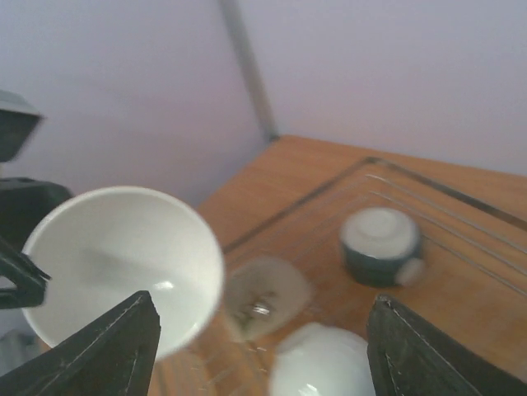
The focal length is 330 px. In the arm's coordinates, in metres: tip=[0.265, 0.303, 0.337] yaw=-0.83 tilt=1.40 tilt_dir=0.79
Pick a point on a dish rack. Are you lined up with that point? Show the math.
Dish rack: at (471, 292)
Spot straight below the gripper: below the picture
Error right in the picture ≈ 0.179 m
Error up in the picture ≈ 0.200 m
Picture right, in the arm's axes = (cos(yaw), sin(yaw)) = (cos(-0.83), sin(-0.83)) = (0.675, -0.738)
Picture up, in the arm's axes = (-sin(yaw), cos(yaw)) = (0.738, 0.675)
Move = error right × picture right + error up × picture up = 0.179 × (0.675, -0.738) + 0.200 × (0.738, 0.675) = (0.268, 0.003) m
Goal = tip + move = (0.265, 0.303) + (0.268, 0.003) = (0.533, 0.306) m
Length of the move = √(0.268² + 0.003²) = 0.268 m
Lined up (within 0.02 m)? 0.268 ≥ 0.02, so no
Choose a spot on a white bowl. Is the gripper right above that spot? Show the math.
White bowl: at (114, 242)
Spot straight below the gripper: below the picture
Error right in the picture ≈ -0.121 m
Error up in the picture ≈ 0.104 m
Picture right, in the arm's axes = (cos(yaw), sin(yaw)) = (cos(-0.83), sin(-0.83)) = (0.675, -0.738)
Picture up, in the arm's axes = (-sin(yaw), cos(yaw)) = (0.738, 0.675)
Move = error right × picture right + error up × picture up = -0.121 × (0.675, -0.738) + 0.104 × (0.738, 0.675) = (-0.005, 0.159) m
Goal = tip + move = (0.265, 0.303) + (-0.005, 0.159) = (0.260, 0.462) m
Length of the move = √((-0.005)² + 0.159²) = 0.159 m
Lined up (within 0.02 m)? 0.159 ≥ 0.02, so no
